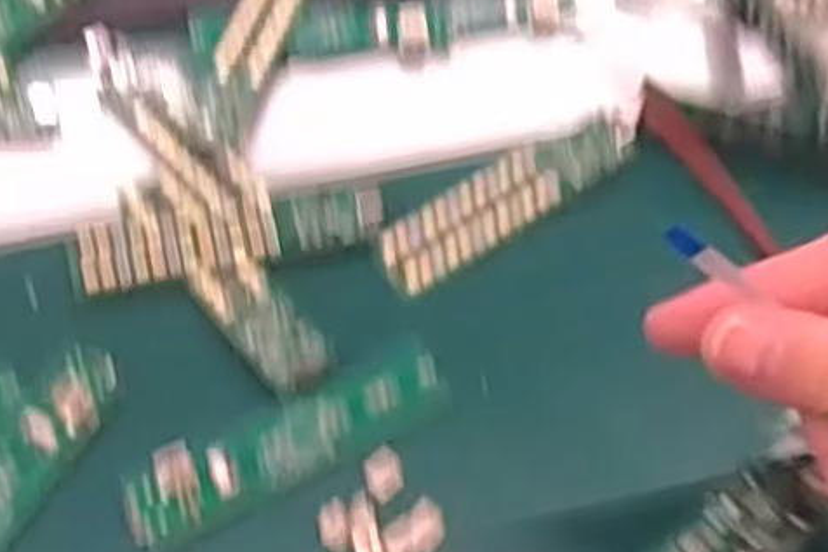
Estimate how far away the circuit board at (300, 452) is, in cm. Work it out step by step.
Edge pixels: (126, 519), (437, 366)
Real size ~ 8.5 cm
Apparent size = sqrt((437 - 126)**2 + (519 - 366)**2) = 347 px
Focal length ~ 1180 px
Distance = focal length * real size / apparent size = 1180 * 8.5 / 347 = 28.9 cm
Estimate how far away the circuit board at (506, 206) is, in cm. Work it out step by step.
Edge pixels: (385, 273), (623, 122)
Real size ~ 7.9 cm
Apparent size = sqrt((623 - 385)**2 + (273 - 122)**2) = 282 px
Distance = focal length * real size / apparent size = 1180 * 7.9 / 282 = 33.1 cm
